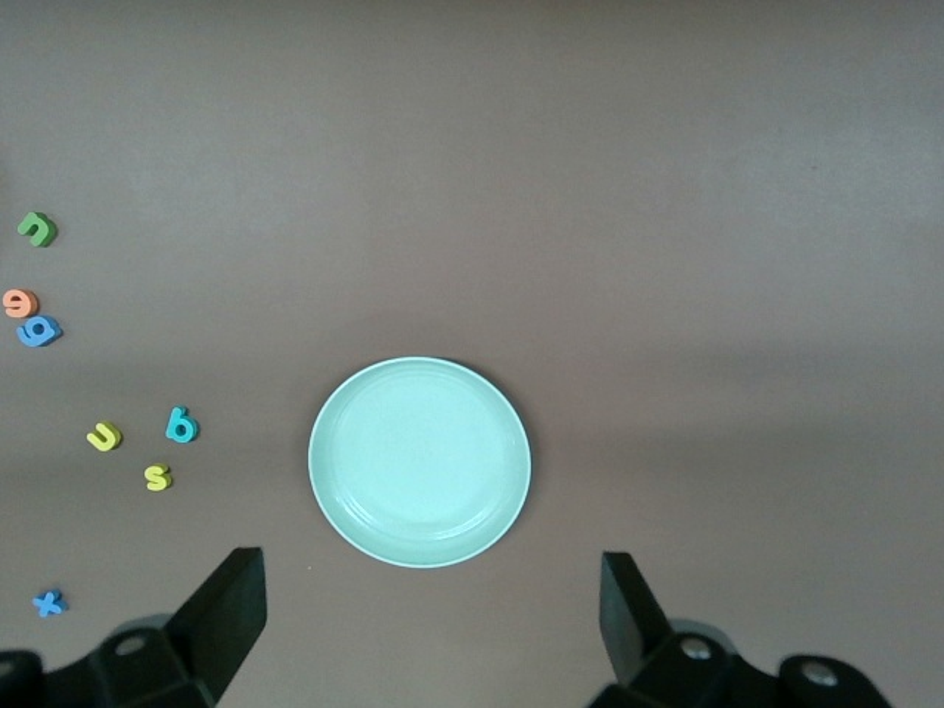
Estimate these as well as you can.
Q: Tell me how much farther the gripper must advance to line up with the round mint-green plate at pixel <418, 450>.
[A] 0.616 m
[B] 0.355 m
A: [B] 0.355 m
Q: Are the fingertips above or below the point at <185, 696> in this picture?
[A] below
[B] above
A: [B] above
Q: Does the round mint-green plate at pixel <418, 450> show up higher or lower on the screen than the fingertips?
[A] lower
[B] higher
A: [B] higher
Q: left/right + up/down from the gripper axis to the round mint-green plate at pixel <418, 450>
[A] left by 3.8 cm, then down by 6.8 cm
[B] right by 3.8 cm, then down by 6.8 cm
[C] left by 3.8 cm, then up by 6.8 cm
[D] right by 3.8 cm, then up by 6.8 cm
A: [A] left by 3.8 cm, then down by 6.8 cm
